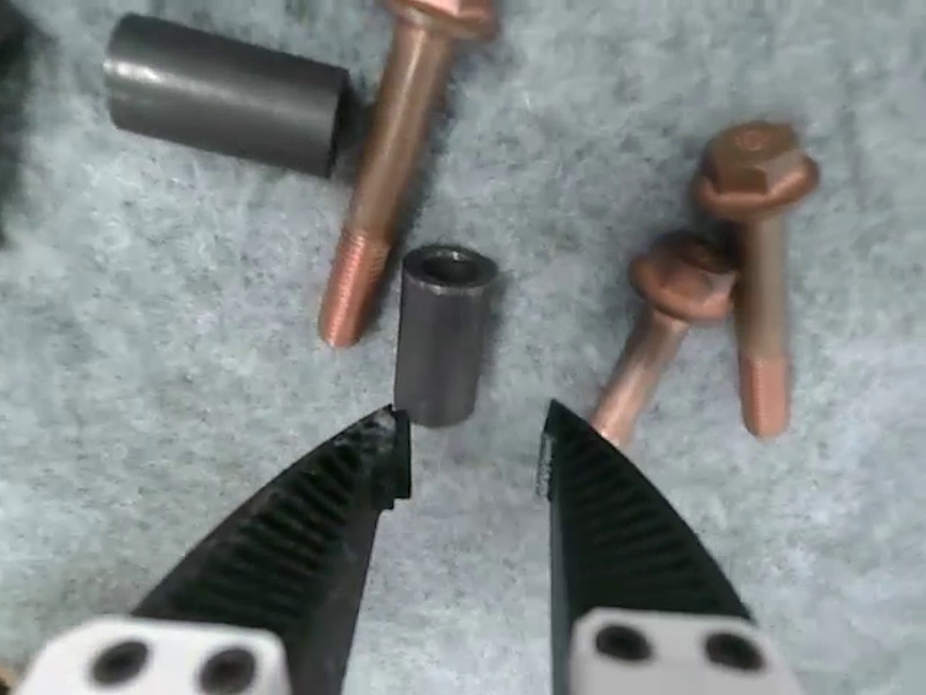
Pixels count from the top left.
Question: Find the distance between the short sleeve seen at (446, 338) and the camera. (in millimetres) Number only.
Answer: 130

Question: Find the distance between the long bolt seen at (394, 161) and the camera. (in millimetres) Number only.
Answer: 110

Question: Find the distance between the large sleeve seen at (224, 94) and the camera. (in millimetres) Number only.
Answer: 101

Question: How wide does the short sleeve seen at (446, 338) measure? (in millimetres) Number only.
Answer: 20

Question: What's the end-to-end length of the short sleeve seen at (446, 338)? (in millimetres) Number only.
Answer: 40

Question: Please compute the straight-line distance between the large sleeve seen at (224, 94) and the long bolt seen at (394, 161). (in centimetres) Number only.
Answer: 2.8

